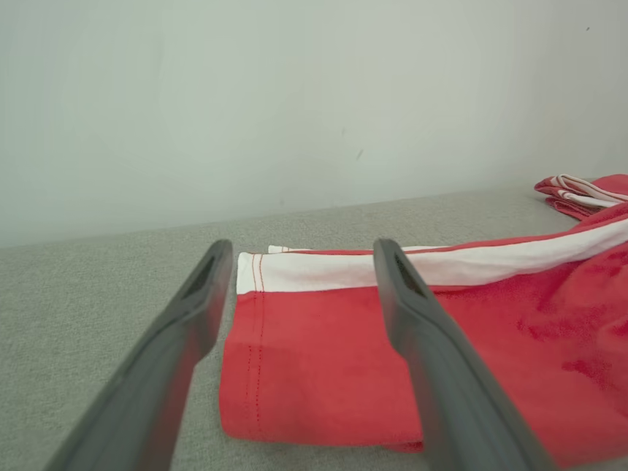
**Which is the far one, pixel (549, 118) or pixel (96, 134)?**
Pixel (549, 118)

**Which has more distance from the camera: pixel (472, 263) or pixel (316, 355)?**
Pixel (472, 263)

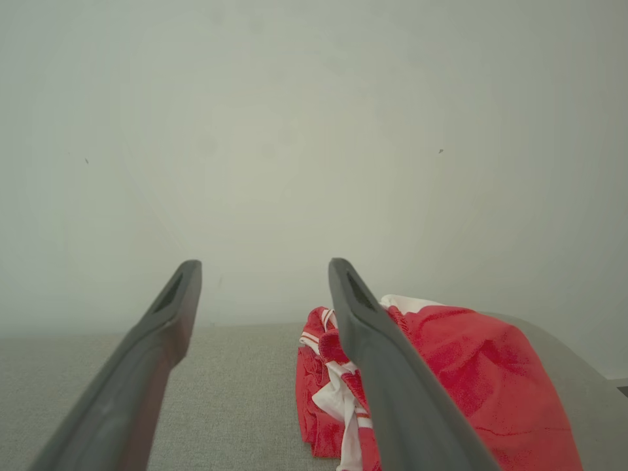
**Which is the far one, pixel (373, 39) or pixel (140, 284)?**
Pixel (140, 284)

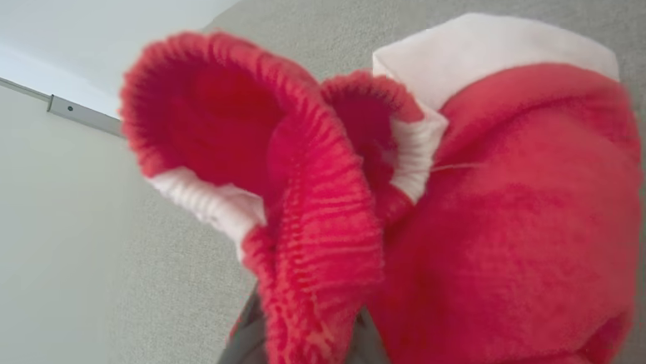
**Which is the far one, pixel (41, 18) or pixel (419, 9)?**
Pixel (41, 18)

